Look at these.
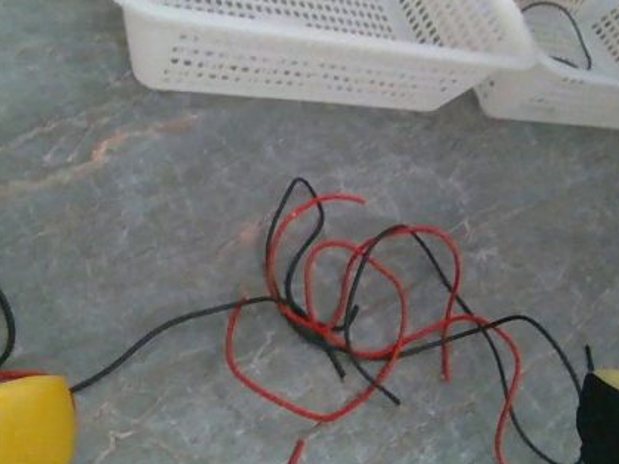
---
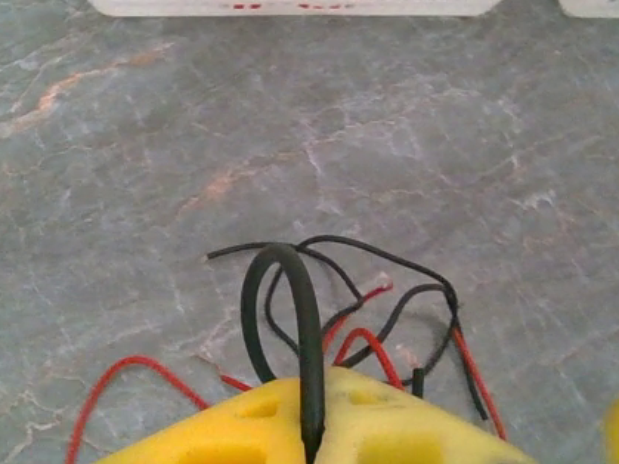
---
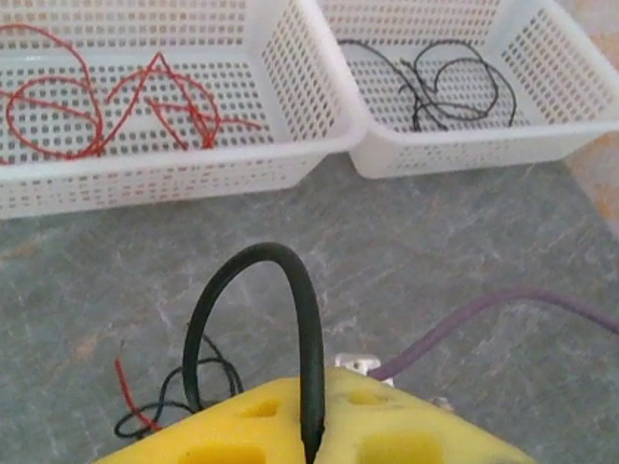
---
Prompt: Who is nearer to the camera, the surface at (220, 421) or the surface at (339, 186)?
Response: the surface at (220, 421)

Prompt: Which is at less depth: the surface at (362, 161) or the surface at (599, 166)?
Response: the surface at (362, 161)

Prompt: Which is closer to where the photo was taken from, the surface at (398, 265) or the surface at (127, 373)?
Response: the surface at (127, 373)

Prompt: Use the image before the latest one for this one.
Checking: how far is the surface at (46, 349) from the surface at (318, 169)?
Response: 0.177 meters

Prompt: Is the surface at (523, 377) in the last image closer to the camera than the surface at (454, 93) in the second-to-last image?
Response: no

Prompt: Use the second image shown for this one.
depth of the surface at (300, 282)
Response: 0.101 meters

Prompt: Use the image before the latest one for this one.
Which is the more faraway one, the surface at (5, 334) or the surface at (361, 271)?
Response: the surface at (361, 271)

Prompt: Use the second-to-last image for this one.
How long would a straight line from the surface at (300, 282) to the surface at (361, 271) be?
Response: 0.237 meters

